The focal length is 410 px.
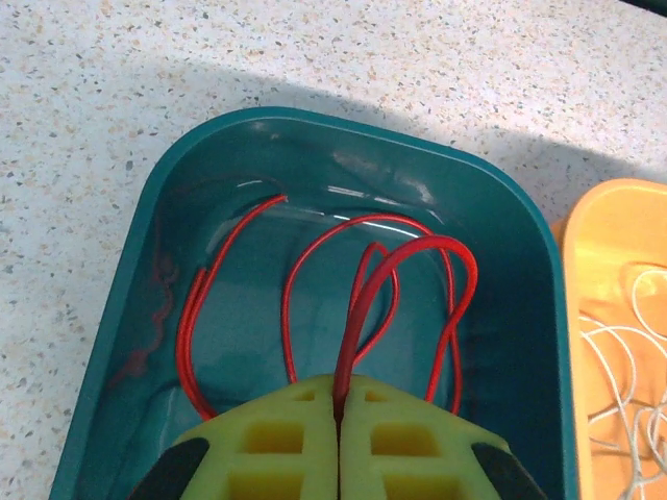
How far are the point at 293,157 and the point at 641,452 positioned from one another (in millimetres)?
243

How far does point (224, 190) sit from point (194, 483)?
146mm

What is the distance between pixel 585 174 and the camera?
27.3 centimetres

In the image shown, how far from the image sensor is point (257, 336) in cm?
18.9

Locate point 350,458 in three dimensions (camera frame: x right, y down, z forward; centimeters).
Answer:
(0.3, 3.1, 5.9)

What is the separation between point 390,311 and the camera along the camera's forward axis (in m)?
0.205

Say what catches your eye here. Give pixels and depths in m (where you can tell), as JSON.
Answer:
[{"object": "orange tray", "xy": [610, 214], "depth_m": 0.206}, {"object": "speckled table", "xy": [207, 52], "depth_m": 0.230}, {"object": "red cable", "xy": [351, 322]}, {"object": "teal tray", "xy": [343, 125], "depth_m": 0.160}]

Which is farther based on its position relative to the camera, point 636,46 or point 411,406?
point 636,46

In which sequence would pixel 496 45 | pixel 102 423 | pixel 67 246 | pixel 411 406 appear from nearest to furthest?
pixel 411 406
pixel 102 423
pixel 67 246
pixel 496 45

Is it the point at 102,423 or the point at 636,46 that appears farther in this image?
the point at 636,46

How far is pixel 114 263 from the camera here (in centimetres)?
18.7

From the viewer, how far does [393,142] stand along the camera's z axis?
6.45 inches

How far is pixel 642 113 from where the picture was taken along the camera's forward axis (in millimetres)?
305

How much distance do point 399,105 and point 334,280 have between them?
122 mm

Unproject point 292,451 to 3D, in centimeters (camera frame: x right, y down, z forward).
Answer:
(-0.7, 3.6, 7.2)

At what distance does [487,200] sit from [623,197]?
0.238 ft

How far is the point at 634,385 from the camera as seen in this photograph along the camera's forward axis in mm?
226

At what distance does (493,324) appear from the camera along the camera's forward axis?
0.191m
